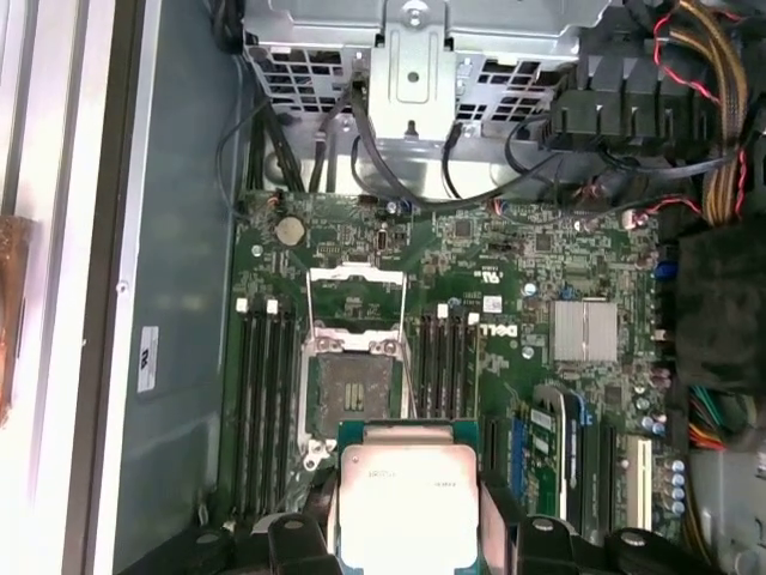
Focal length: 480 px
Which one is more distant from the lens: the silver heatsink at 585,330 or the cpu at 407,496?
the silver heatsink

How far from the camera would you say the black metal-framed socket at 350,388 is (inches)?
roughly 12.9 inches

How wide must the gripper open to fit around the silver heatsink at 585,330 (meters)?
roughly 0.046 meters

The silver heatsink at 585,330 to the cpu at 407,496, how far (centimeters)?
roughly 22.7 centimeters

